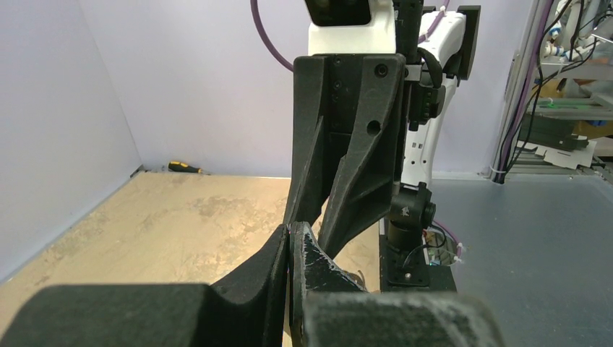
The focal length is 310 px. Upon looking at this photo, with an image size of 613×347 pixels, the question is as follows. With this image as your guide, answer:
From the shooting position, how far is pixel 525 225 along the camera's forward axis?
63.7 centimetres

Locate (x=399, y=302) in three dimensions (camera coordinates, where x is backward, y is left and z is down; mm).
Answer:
(-33, -10, 14)

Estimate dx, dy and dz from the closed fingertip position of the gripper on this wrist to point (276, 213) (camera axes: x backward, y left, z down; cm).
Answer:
(-57.9, 7.4, 6.3)

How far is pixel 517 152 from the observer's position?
0.774 m

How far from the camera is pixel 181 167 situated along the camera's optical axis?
95.2cm

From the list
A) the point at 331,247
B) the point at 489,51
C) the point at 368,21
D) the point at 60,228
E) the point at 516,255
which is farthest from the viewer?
the point at 60,228

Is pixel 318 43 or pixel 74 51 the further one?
pixel 74 51

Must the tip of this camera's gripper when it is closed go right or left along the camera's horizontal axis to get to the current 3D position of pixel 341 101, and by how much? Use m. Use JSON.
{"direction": "right", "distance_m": 0.027}

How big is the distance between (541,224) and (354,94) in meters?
0.651

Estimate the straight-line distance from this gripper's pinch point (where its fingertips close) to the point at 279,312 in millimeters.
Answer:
64

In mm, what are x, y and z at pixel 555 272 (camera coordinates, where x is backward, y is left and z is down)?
(-532, -423, 167)

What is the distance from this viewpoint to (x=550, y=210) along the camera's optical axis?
0.672m

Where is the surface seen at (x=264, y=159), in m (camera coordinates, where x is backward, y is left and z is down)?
(-0.907, 0.138, -0.049)

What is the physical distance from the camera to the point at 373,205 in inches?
7.97

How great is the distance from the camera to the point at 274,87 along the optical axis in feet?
2.585

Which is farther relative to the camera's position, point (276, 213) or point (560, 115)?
point (560, 115)

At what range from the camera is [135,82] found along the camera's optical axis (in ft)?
2.785

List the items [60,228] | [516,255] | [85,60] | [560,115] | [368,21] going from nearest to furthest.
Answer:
[368,21] → [516,255] → [60,228] → [85,60] → [560,115]

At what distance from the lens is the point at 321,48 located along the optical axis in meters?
0.201

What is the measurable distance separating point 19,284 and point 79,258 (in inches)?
3.75

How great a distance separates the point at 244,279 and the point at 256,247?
22.61 inches

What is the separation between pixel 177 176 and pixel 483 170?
33.28 inches

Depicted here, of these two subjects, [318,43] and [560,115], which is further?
[560,115]

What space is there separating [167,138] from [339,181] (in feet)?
2.921

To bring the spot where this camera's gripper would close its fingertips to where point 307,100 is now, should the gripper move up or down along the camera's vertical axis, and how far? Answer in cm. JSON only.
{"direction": "up", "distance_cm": 7.1}

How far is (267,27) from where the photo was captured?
2.337ft

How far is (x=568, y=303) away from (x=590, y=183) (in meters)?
0.430
